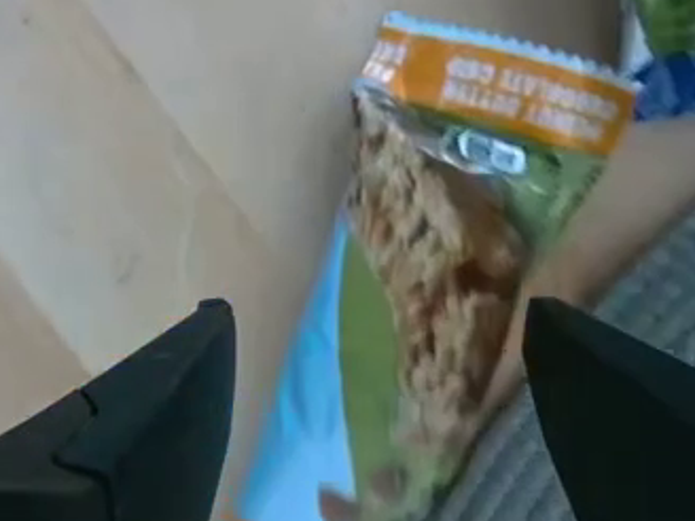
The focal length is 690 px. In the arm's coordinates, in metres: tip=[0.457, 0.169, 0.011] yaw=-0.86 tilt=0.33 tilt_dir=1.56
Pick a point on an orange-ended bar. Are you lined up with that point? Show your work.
Orange-ended bar: at (452, 244)
Going straight down, the gripper lands at: (398, 337)
Offset right in the picture ≈ 0.008 m
Offset up in the picture ≈ 0.015 m
Picture right, in the arm's axes = (cos(yaw), sin(yaw)) = (cos(-0.86), sin(-0.86)) = (0.652, -0.758)
Picture up, in the arm's axes = (-sin(yaw), cos(yaw)) = (0.758, 0.652)
Move = offset right · picture right + offset up · picture up = 0.008 · (0.652, -0.758) + 0.015 · (0.758, 0.652) = (0.017, 0.004) m
Goal = tip + move = (0.457, 0.169) + (0.017, 0.004) = (0.474, 0.173) m
Distance to move = √(0.017² + 0.004²) = 0.017 m
Lined up (within 0.02 m)? 0.017 < 0.02, so yes
